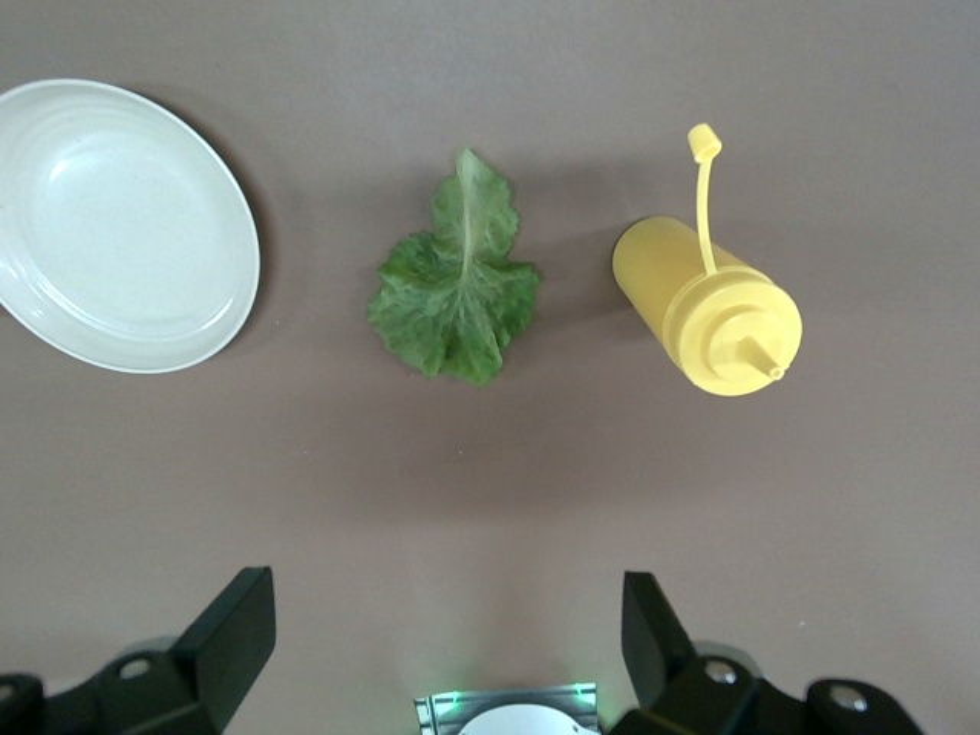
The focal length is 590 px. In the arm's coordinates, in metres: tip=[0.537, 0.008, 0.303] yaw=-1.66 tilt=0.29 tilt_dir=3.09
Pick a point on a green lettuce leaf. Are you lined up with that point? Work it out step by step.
Green lettuce leaf: at (455, 293)
Where the gripper would land: (469, 295)
Gap right in the image ≈ -0.010 m
Gap up in the image ≈ 0.003 m
Image right, in the arm's axes = (cos(yaw), sin(yaw)) = (cos(-1.66), sin(-1.66)) = (-0.089, -0.996)
Image up, in the arm's axes = (-sin(yaw), cos(yaw)) = (0.996, -0.089)
Move = gap right * image right + gap up * image up = -0.010 * (-0.089, -0.996) + 0.003 * (0.996, -0.089) = (0.004, 0.010) m
Target = tip + move = (0.537, 0.008) + (0.004, 0.010) = (0.541, 0.018) m
Length of the move = sqrt(0.004^2 + 0.010^2) = 0.011 m
Lined up (within 0.02 m)? 0.011 < 0.02, so yes
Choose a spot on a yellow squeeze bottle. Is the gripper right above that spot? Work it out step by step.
Yellow squeeze bottle: at (712, 314)
Where the gripper would land: (469, 295)
Gap right in the image ≈ 0.120 m
Gap up in the image ≈ 0.031 m, ignoring height (the point only appears below the landing spot because of the viewpoint)
Image right, in the arm's axes = (cos(yaw), sin(yaw)) = (cos(-1.66), sin(-1.66)) = (-0.089, -0.996)
Image up, in the arm's axes = (-sin(yaw), cos(yaw)) = (0.996, -0.089)
Move = gap right * image right + gap up * image up = 0.120 * (-0.089, -0.996) + 0.031 * (0.996, -0.089) = (0.020, -0.122) m
Target = tip + move = (0.537, 0.008) + (0.020, -0.122) = (0.557, -0.114) m
Length of the move = sqrt(0.020^2 + (-0.122)^2) = 0.124 m
Lined up (within 0.02 m)? 0.124 >= 0.02, so no
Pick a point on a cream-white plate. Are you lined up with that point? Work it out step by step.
Cream-white plate: at (121, 228)
Where the gripper would land: (469, 295)
Gap right in the image ≈ -0.246 m
Gap up in the image ≈ 0.051 m
Image right, in the arm's axes = (cos(yaw), sin(yaw)) = (cos(-1.66), sin(-1.66)) = (-0.089, -0.996)
Image up, in the arm's axes = (-sin(yaw), cos(yaw)) = (0.996, -0.089)
Move = gap right * image right + gap up * image up = -0.246 * (-0.089, -0.996) + 0.051 * (0.996, -0.089) = (0.073, 0.240) m
Target = tip + move = (0.537, 0.008) + (0.073, 0.240) = (0.610, 0.248) m
Length of the move = sqrt(0.073^2 + 0.240^2) = 0.251 m
Lined up (within 0.02 m)? 0.251 >= 0.02, so no
